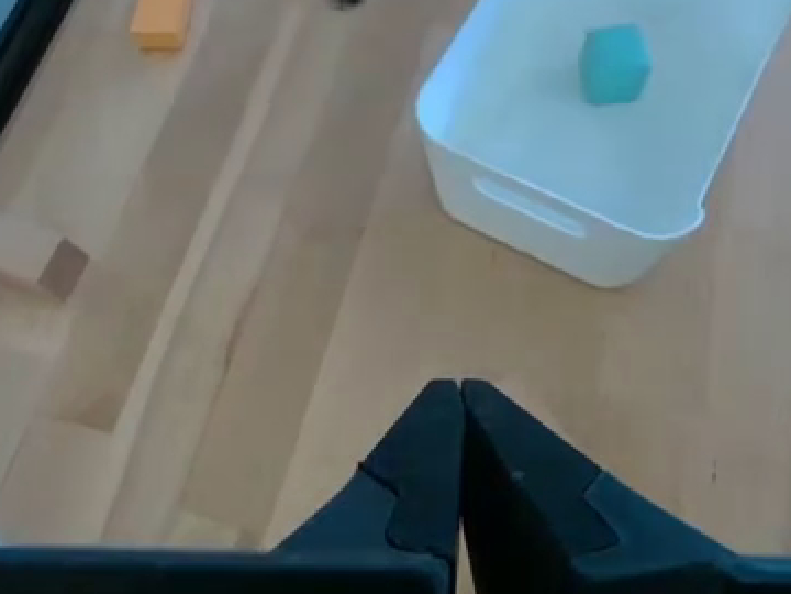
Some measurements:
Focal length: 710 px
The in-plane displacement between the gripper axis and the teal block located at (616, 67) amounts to 4.6 in to the right and 1.5 in up.
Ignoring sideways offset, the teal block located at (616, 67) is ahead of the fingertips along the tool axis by 12.9 in.
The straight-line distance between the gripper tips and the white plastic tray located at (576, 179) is 12.6 in.
